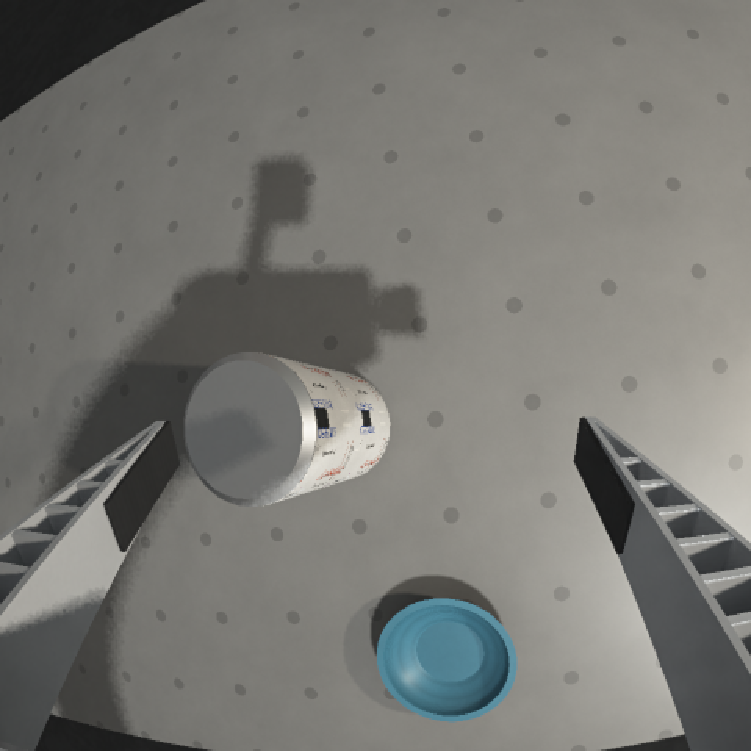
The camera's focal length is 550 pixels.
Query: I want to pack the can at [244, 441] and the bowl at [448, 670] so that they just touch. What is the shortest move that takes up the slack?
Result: 82 mm
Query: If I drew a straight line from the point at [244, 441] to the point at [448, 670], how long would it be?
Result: 200 mm
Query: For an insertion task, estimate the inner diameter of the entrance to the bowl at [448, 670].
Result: 75 mm
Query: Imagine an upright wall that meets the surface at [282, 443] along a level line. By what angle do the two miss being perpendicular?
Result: 0 deg
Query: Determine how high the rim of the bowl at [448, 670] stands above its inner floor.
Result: 16 mm
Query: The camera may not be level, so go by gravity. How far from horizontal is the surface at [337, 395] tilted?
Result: 90 deg
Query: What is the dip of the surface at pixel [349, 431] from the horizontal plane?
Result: 90 deg
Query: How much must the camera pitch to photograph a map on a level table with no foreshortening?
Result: 17 deg
